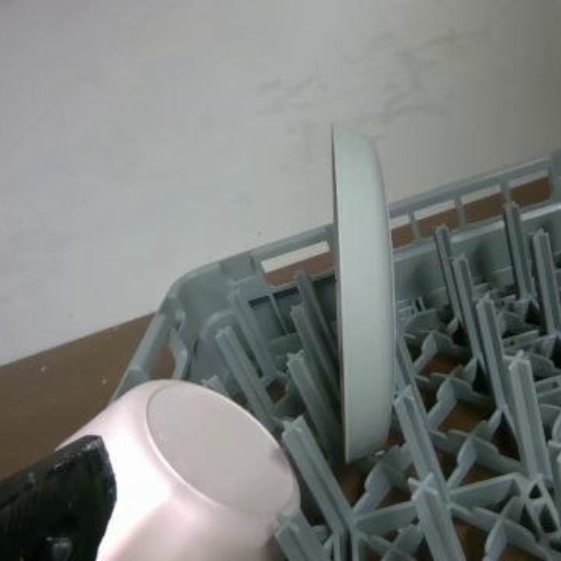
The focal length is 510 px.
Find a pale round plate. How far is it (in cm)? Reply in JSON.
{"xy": [363, 265], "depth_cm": 19.9}
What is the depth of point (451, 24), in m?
0.543
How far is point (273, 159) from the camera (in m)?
0.583
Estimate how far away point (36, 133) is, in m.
0.541
